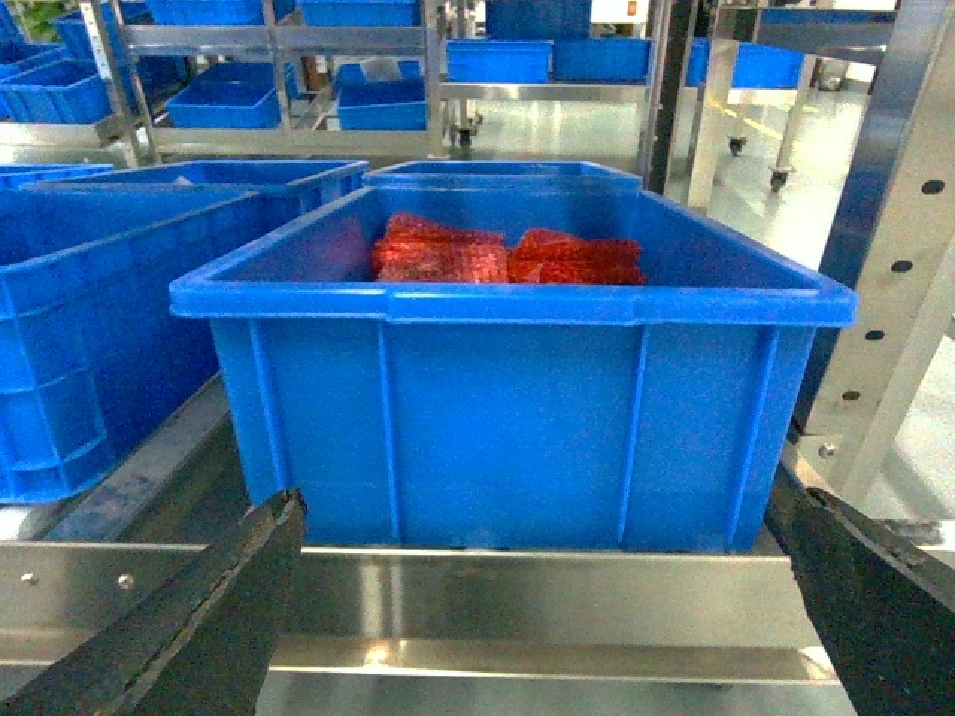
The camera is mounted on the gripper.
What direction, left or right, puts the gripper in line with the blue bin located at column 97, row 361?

left

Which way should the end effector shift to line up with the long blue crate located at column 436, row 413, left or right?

left

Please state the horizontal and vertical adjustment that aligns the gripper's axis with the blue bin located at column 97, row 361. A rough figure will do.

left by 0.29 m, then down by 0.13 m

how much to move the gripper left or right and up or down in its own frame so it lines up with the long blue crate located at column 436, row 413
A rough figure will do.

left by 0.04 m, then down by 0.11 m

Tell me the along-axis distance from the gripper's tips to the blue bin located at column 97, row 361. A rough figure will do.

0.28 m

